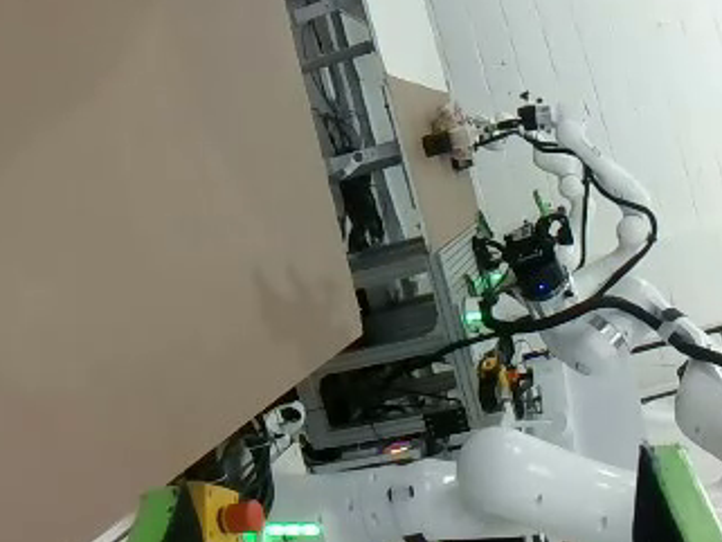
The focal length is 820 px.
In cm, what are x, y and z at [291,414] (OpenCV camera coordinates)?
(-10.8, 22.3, 124.7)

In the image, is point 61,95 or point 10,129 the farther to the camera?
point 61,95

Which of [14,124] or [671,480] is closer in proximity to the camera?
[671,480]

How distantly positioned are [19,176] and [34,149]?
0.035 m

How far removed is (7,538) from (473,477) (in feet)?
1.965

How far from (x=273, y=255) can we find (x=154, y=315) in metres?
0.292

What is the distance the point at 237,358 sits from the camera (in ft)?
2.786

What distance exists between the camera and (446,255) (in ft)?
8.608

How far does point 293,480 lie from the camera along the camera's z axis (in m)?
1.095

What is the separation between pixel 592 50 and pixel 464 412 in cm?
178.1

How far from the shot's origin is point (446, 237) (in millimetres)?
2667

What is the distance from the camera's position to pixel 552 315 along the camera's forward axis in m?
1.175

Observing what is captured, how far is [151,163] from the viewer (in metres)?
0.761

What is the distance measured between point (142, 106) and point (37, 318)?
0.281 metres

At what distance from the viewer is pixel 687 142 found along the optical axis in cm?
343.0

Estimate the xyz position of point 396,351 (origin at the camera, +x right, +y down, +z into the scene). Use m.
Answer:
(0.115, 0.260, 2.611)

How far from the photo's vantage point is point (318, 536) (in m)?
1.035

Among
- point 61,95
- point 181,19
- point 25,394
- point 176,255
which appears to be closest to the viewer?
point 25,394

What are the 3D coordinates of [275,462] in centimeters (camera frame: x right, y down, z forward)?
(-12.1, 27.1, 113.2)

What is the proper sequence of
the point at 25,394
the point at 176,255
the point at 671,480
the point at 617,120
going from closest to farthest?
the point at 671,480, the point at 25,394, the point at 176,255, the point at 617,120

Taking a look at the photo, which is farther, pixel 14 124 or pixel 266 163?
pixel 266 163

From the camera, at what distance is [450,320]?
101.96 inches

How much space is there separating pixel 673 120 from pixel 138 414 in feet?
10.798
